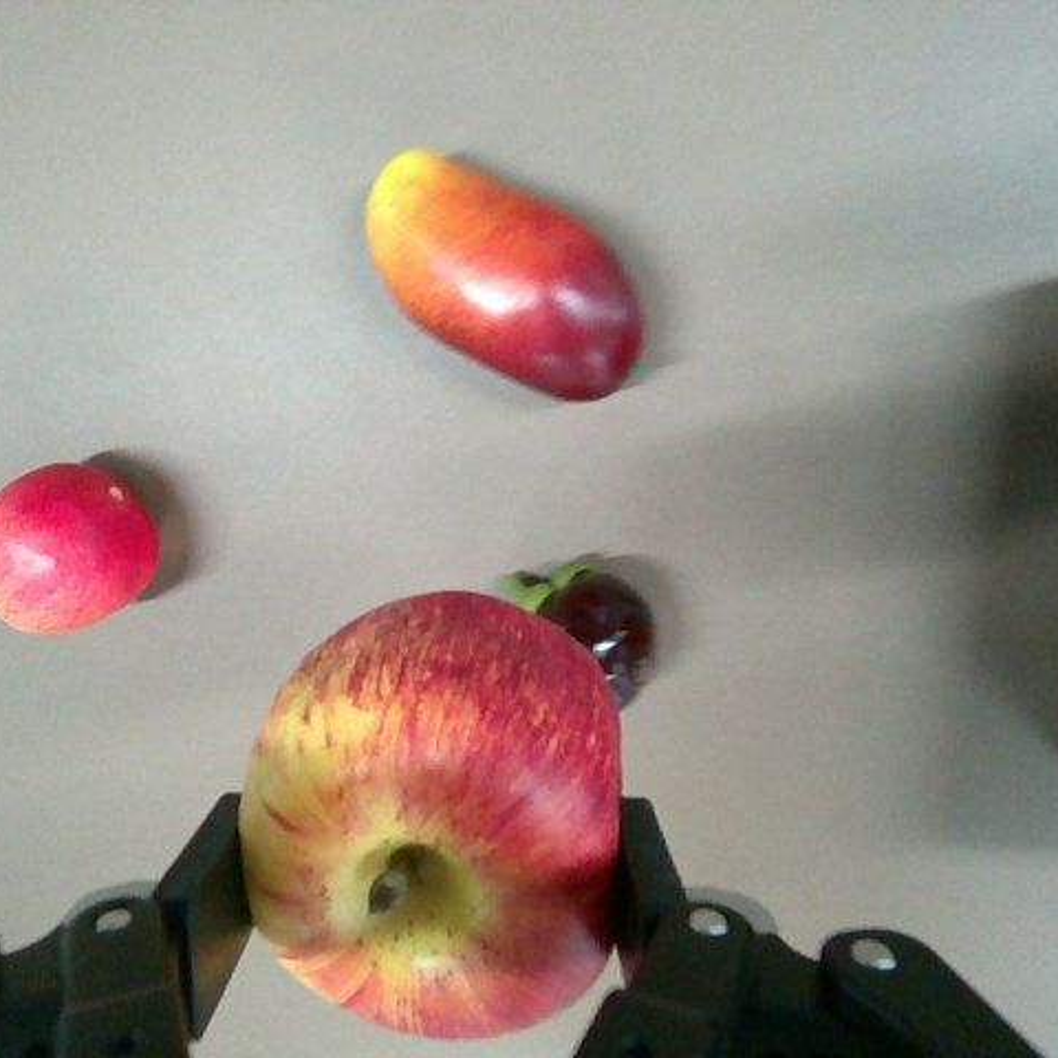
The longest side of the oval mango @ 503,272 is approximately twelve centimetres.
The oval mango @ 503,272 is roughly six centimetres across.
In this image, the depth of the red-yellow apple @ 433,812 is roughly thirteen centimetres.
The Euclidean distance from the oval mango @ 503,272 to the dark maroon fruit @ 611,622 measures fourteen centimetres.
